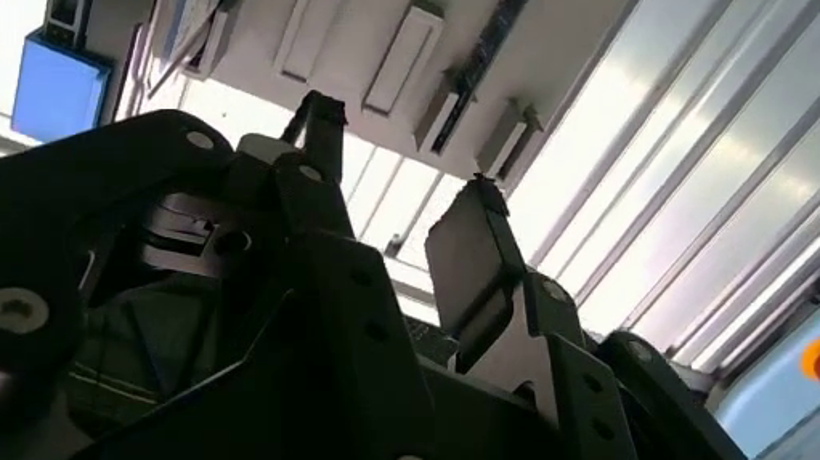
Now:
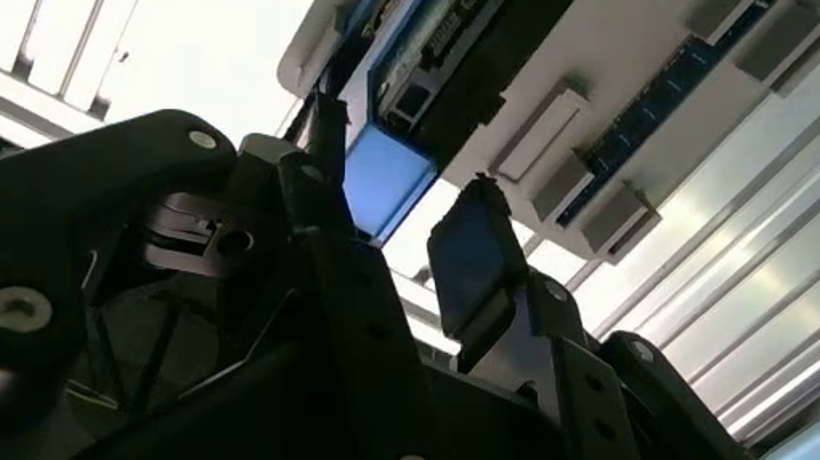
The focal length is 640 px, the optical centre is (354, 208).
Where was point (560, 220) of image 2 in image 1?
[435, 147]
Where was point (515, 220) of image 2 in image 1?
[405, 156]
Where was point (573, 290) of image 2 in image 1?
hidden
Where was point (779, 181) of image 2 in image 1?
[685, 80]
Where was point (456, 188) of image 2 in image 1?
hidden
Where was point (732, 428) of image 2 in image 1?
[701, 358]
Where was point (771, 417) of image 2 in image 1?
[741, 342]
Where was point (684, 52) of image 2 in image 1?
out of view
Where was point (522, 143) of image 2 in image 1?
[384, 72]
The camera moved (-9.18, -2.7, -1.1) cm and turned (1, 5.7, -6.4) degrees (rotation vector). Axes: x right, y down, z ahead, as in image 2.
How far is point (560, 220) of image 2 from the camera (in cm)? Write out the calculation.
In image 1: (435, 147)
Lens distortion: small
Without the rotation = (435, 147) rotated by (-1, -5.7, 6.4) degrees = (377, 164)
Disparity in x = 377 − 560 = -183 px
Pixels from centre = 377 − 354 = 23 px
Depth = (focal length × move right − pixels from centre × move ahead) / disparity = (640 × (-9.18) − 23 × (-1.1)) / (-183) = (-5875.2 − (-25.3)) / (-183) = -5849.9 / (-183) = 32.0 cm
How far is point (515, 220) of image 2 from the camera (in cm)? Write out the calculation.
In image 1: (405, 156)
Lens distortion: small
Without the rotation = (405, 156) rotated by (-1, -5.7, 6.4) degrees = (346, 170)
Disparity in x = 346 − 515 = -169 px
Pixels from centre = 346 − 354 = -8 px
Depth = (focal length × move right − pixels from centre × move ahead) / disparity = (640 × (-9.18) − (-8) × (-1.1)) / (-169) = (-5875.2 − 8.8) / (-169) = -5884 / (-169) = 34.8 cm
